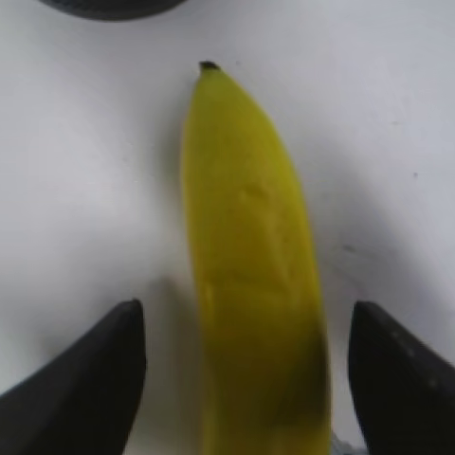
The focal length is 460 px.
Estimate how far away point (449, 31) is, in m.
0.146
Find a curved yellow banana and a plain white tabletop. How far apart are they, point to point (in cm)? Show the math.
Curved yellow banana: pixel (255, 275), depth ~ 10.9 cm
Plain white tabletop: pixel (47, 171), depth ~ 13.4 cm
Gap across the image ~ 6.4 cm
Depth gap = 13.4 - 10.9 = 2.5 cm
Distance = sqrt(gap across the image**2 + depth gap**2) = sqrt(6.4**2 + 2.5**2) = 6.9 cm
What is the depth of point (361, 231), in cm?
14.9
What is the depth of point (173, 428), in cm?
14.7
